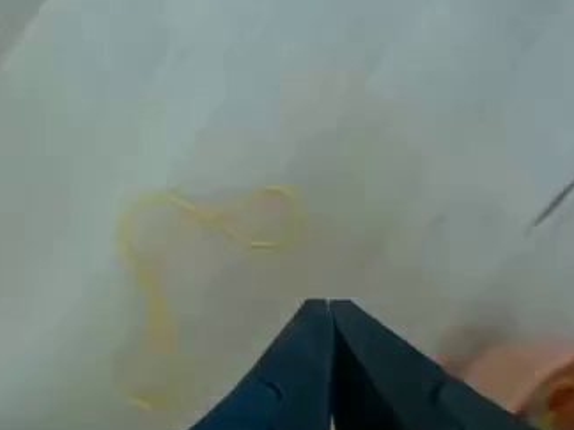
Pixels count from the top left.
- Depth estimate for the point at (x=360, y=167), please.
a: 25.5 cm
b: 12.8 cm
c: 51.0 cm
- a: 25.5 cm
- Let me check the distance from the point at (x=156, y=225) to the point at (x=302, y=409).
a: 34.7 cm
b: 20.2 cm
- b: 20.2 cm
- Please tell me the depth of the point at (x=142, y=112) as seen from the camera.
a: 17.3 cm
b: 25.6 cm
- b: 25.6 cm
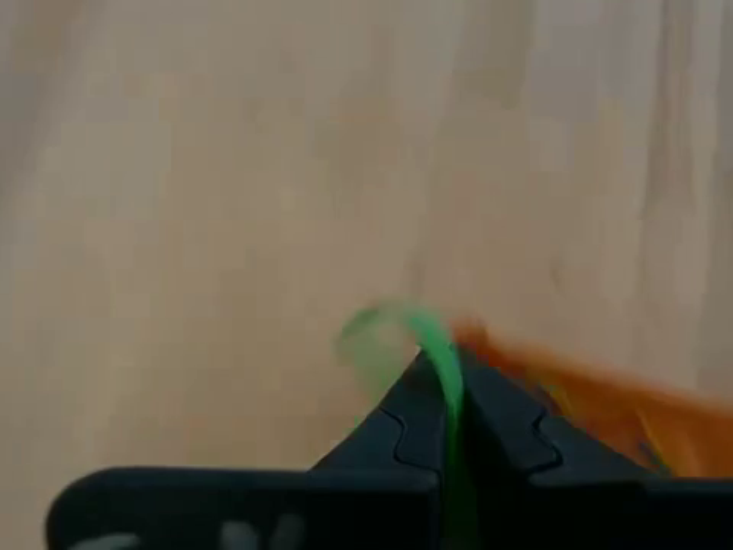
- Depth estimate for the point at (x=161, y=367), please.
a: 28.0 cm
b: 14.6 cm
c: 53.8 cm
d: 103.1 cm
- a: 28.0 cm
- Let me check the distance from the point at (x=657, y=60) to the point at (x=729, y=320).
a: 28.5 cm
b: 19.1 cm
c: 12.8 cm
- b: 19.1 cm
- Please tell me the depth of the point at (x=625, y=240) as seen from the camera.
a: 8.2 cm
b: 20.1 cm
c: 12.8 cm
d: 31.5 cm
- d: 31.5 cm
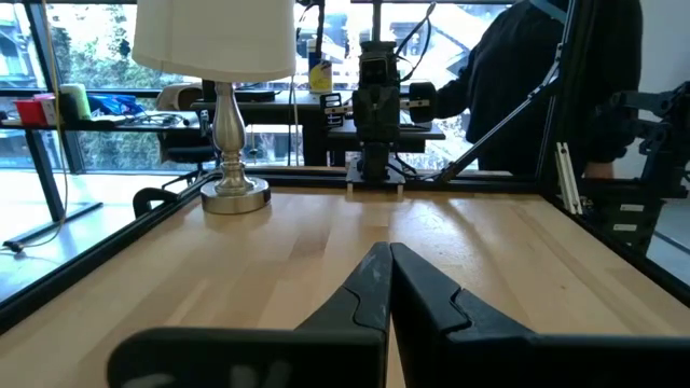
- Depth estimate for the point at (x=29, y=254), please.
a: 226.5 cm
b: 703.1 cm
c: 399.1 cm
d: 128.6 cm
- a: 226.5 cm
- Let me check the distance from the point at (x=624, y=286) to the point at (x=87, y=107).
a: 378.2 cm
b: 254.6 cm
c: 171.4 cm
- b: 254.6 cm
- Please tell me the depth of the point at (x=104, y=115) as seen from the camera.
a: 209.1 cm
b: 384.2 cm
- a: 209.1 cm
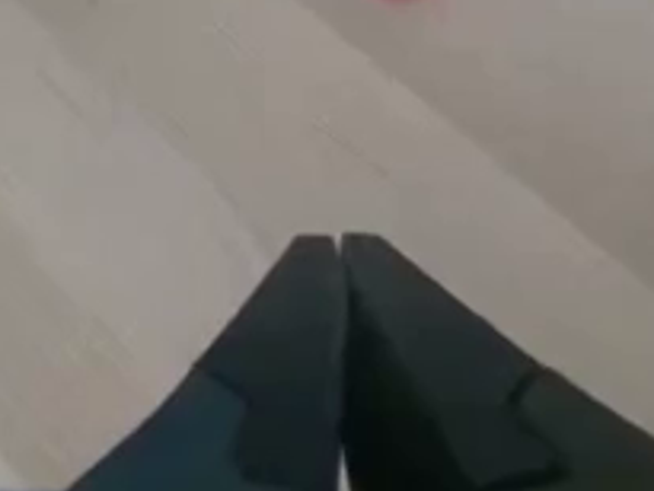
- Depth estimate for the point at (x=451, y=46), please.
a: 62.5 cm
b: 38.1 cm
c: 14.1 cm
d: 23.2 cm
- d: 23.2 cm
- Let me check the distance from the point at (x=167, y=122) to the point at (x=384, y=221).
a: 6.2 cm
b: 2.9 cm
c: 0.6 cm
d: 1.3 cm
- a: 6.2 cm
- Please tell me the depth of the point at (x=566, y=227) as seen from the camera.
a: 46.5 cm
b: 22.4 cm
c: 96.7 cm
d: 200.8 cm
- b: 22.4 cm
